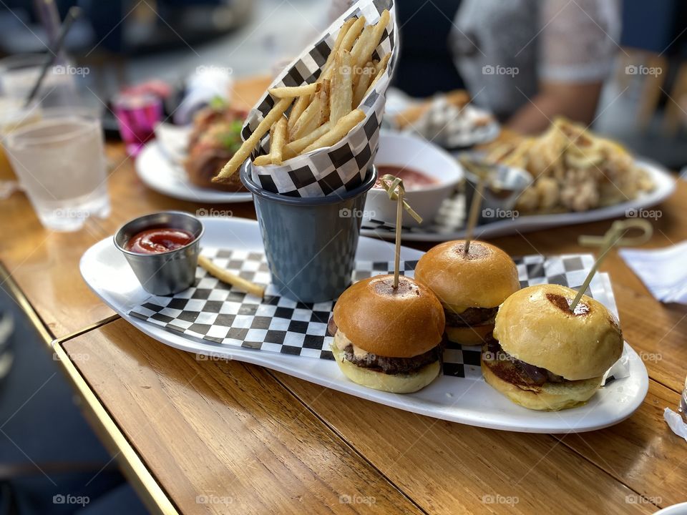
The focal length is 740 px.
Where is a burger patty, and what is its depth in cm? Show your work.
Position in the image: (394, 361)
Edge pixels: (346, 359), (441, 360)
Size in the image = √((441 - 346)² + (360 - 359)²) = 95 px
Actual size ≈ 5.5 cm
Depth = focal length × actual size / size in the image = 740 × 5.5 / 95 = 42.8 cm
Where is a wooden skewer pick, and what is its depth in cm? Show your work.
Position in the image: (401, 205)
Edge pixels: (396, 177), (397, 287)
Size in the image = √((397 - 396)² + (287 - 177)²) = 110 px
Actual size ≈ 6.5 cm
Depth = focal length × actual size / size in the image = 740 × 6.5 / 110 = 43.7 cm
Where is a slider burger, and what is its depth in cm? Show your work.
Position in the image: (550, 347)
Edge pixels: (481, 369), (617, 326)
Size in the image = √((617 - 481)² + (369 - 326)²) = 143 px
Actual size ≈ 8.1 cm
Depth = focal length × actual size / size in the image = 740 × 8.1 / 143 = 41.9 cm
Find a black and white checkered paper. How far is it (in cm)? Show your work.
Position in the image: (311, 320)
Edge pixels: (129, 312), (608, 291)
Size in the image = √((608 - 129)² + (312 - 291)²) = 479 px
Actual size ≈ 32.5 cm
Depth = focal length × actual size / size in the image = 740 × 32.5 / 479 = 50.2 cm
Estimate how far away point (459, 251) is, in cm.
48.0
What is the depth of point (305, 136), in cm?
46.7
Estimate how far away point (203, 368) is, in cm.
47.3
